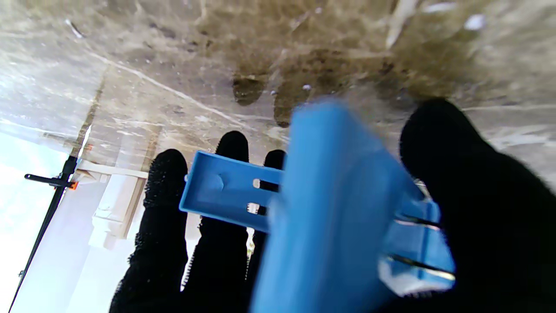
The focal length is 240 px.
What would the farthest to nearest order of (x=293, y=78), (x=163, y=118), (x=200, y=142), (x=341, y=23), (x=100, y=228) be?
(x=100, y=228), (x=200, y=142), (x=163, y=118), (x=293, y=78), (x=341, y=23)

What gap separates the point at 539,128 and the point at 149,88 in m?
0.171

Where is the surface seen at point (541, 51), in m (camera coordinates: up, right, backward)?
(0.027, 0.069, -0.059)

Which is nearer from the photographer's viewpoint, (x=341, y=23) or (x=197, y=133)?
(x=341, y=23)

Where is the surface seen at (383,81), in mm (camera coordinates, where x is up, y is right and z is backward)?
(26, 40, -82)

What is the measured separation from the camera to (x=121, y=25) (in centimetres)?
8.0

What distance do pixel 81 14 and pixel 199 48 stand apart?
39 mm

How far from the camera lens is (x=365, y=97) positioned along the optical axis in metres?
0.093

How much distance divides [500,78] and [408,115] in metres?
0.031

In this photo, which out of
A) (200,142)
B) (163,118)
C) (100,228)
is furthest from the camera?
(100,228)

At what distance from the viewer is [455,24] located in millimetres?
57

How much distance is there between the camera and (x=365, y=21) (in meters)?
0.061

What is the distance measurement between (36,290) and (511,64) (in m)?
0.911

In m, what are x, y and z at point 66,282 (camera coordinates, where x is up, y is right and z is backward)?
(-0.312, -0.499, -0.572)

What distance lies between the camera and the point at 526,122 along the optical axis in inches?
3.48

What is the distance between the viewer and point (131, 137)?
0.221 m

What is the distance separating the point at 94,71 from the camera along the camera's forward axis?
113 millimetres

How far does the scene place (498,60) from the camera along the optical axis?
0.212 ft

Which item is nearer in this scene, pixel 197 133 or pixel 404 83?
pixel 404 83

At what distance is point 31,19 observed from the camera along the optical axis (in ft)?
0.276

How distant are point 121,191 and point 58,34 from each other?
589mm

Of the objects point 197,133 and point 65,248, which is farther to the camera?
point 65,248
